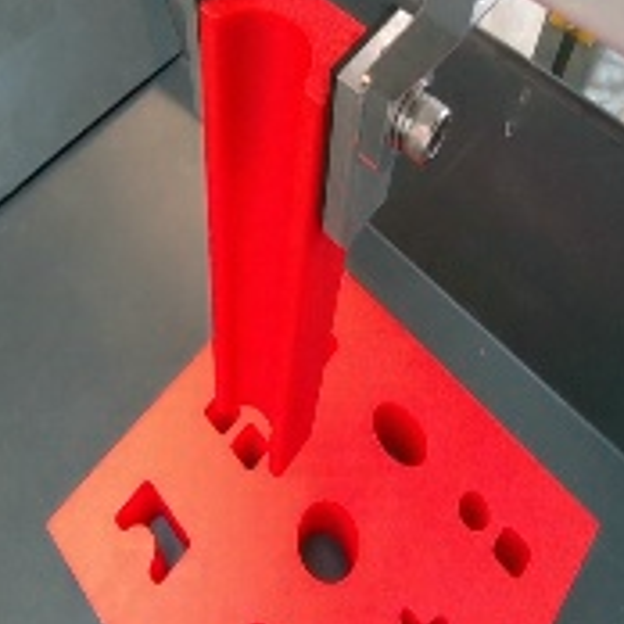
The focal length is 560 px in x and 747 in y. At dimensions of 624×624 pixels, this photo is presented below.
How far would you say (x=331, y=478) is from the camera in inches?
13.49

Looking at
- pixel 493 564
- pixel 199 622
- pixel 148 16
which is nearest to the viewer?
pixel 199 622

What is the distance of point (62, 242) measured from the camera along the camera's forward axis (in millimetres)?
456

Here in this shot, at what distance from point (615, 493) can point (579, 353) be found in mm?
73

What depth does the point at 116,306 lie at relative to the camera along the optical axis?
434 millimetres

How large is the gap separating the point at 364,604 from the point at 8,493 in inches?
9.56

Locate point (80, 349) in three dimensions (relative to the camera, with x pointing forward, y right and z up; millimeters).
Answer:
(417, -178, -22)

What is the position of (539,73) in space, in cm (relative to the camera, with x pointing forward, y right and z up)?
(34.1, 13.5, 10.7)

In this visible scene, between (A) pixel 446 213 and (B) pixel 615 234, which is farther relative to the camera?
(A) pixel 446 213

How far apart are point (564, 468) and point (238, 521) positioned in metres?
0.231

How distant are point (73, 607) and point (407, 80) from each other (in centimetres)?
33.9

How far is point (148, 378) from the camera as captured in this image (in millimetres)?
411

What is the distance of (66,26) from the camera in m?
0.494

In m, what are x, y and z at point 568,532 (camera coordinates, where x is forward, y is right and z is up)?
(0.341, 0.145, -0.094)

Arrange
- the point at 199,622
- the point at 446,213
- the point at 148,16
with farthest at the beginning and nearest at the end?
the point at 148,16
the point at 446,213
the point at 199,622

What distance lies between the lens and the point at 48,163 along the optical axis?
1.607 feet

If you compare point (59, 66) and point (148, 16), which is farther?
point (148, 16)

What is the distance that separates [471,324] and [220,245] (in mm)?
324

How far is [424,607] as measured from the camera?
12.52 inches

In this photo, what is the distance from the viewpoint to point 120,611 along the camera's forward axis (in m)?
0.303

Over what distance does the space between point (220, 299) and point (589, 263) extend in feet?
0.925

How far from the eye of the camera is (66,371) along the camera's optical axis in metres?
0.409

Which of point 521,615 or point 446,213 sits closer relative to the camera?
point 521,615
